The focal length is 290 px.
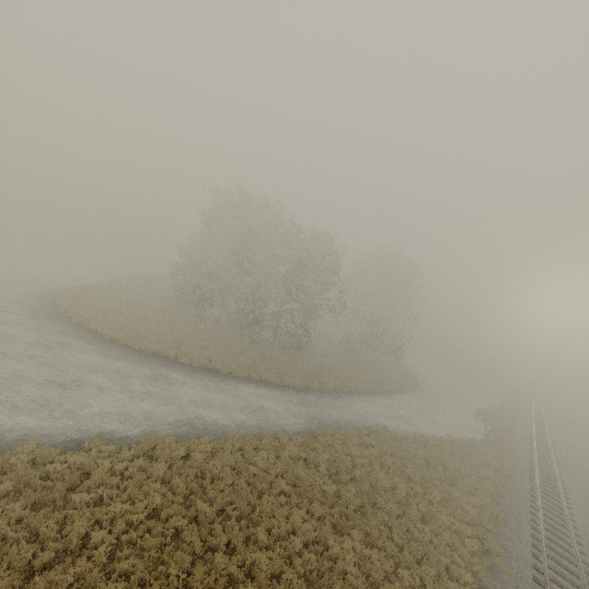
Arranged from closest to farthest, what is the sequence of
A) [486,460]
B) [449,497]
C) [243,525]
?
1. [243,525]
2. [449,497]
3. [486,460]

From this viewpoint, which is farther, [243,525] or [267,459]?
[267,459]

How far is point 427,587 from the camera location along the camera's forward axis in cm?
1144

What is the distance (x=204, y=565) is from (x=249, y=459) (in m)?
5.46

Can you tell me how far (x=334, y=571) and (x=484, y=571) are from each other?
7.93 metres

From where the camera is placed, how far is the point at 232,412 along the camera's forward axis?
19250 mm

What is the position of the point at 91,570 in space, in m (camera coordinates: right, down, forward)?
(-5.79, 7.86, 8.40)

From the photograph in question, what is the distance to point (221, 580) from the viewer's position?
8.98m

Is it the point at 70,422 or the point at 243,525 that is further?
the point at 70,422

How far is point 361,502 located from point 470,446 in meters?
18.0

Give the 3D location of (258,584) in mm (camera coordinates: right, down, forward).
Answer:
(-1150, 9182, 9312)

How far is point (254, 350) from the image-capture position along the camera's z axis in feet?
102

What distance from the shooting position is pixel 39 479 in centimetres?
1009

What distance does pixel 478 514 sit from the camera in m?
16.4

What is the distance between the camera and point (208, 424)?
1709 centimetres

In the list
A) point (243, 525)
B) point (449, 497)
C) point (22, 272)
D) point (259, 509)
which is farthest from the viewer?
point (22, 272)

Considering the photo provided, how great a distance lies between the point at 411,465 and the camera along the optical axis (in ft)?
64.7

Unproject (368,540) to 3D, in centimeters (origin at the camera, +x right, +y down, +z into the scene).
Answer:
(322, 1070, 1280)
